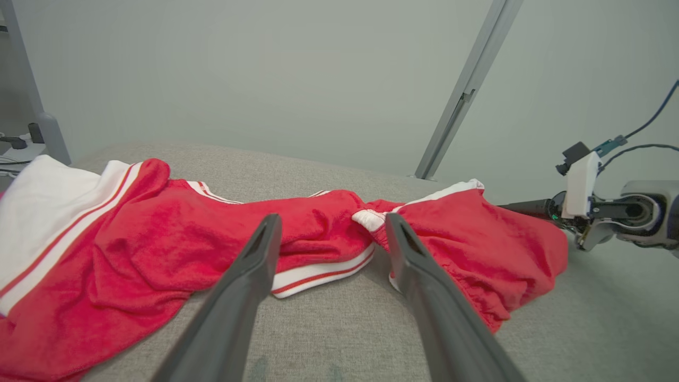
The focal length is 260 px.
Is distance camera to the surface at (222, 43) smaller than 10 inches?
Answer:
no
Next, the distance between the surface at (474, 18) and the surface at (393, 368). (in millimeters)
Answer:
roughly 706 millimeters
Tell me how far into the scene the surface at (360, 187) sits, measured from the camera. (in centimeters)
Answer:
roughly 36.3 centimeters
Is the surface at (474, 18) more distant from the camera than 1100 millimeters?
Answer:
no
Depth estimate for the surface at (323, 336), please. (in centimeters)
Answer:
roughly 17.4 centimeters
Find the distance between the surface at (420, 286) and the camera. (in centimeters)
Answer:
roughly 7.3 centimeters
